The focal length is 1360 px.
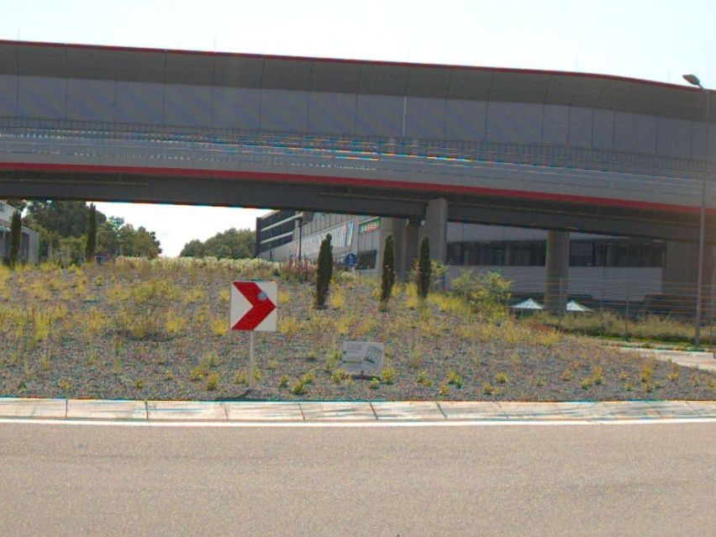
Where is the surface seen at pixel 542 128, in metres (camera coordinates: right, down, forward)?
(9.65, -7.05, 72.54)

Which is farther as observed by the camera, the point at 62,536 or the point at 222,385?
the point at 222,385

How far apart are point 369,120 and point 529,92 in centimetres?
847

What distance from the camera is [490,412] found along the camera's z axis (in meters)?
14.5

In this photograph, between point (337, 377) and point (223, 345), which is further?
point (223, 345)

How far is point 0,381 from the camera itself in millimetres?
14416

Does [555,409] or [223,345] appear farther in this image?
[223,345]

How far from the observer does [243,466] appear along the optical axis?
10.5m

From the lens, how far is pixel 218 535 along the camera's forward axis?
25.7 feet

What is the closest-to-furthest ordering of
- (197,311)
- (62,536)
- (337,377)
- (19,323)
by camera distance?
(62,536), (337,377), (19,323), (197,311)

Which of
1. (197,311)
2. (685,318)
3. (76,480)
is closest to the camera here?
(76,480)

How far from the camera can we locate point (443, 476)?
10.5 m

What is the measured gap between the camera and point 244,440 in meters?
11.8

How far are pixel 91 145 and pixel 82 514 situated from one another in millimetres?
50497

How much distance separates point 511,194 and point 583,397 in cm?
4351

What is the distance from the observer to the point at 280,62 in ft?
228

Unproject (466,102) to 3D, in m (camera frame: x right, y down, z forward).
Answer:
(5.68, -8.34, 72.09)

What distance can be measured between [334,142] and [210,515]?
6325cm

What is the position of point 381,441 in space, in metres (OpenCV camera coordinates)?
(0.21, 1.47, 12.16)

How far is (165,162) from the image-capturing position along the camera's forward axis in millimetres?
57744

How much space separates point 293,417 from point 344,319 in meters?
7.15

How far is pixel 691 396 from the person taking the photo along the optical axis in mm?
18072

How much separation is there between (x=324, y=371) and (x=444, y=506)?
7.27m
